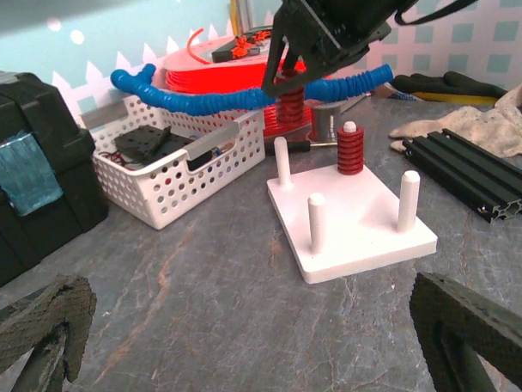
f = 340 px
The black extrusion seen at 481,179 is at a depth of 34 centimeters.
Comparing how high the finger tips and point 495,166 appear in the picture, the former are lower.
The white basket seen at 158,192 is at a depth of 37 centimeters.
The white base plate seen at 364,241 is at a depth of 30 centimeters.
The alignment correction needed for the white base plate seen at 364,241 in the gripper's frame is 10 centimeters to the right and 10 centimeters down.
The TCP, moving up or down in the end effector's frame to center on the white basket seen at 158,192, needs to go 9 centimeters down.
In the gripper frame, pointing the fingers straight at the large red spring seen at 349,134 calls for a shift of 10 centimeters to the right and 3 centimeters down.
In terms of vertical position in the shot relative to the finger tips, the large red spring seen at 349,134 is further up.
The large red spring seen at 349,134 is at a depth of 37 centimeters.
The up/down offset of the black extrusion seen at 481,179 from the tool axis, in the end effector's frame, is 6 centimeters down.
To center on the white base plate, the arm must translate right.
